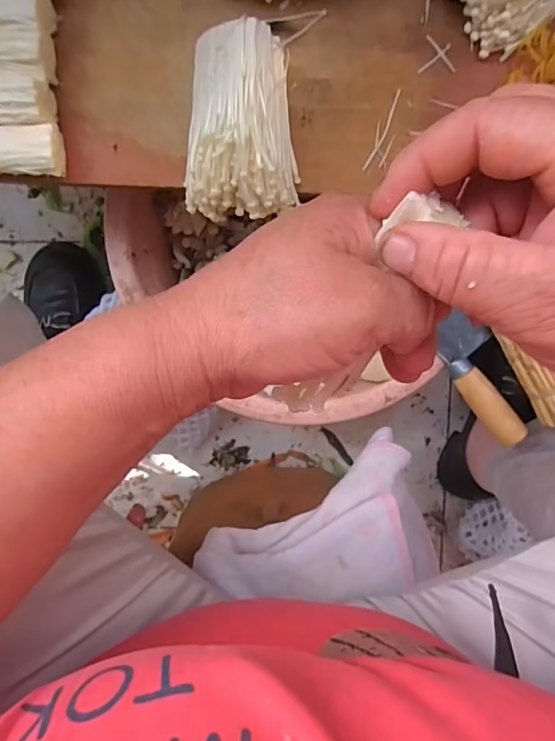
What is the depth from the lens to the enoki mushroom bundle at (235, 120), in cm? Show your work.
Edges: (231, 20), (251, 219)
True span across the line of sight ≈ 13.8 cm
Span in pixels = √((251 - 231)² + (219 - 20)²) = 200 px
Focal length ≈ 490 px
Distance = focal length · true span / span in pixels = 490 · 13.8 / 200 = 33.8 cm
